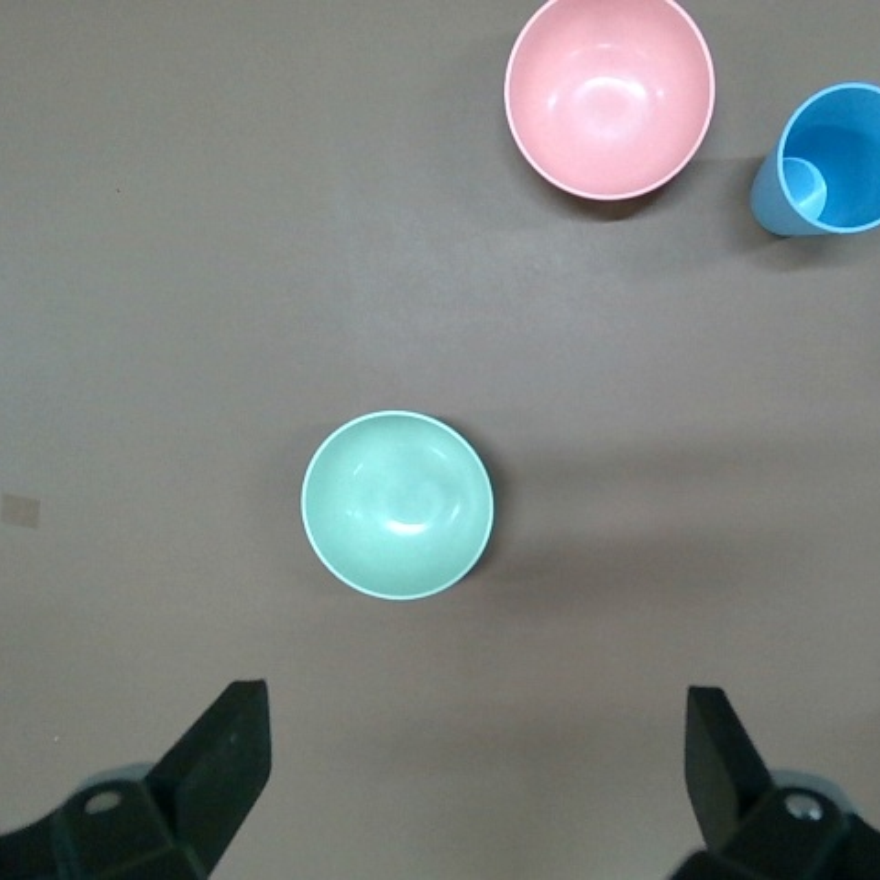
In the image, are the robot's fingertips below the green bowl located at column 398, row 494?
yes
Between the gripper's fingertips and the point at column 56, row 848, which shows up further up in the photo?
the gripper's fingertips
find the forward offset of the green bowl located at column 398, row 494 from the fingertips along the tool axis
approximately 0.380 metres
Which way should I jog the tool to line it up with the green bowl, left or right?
left
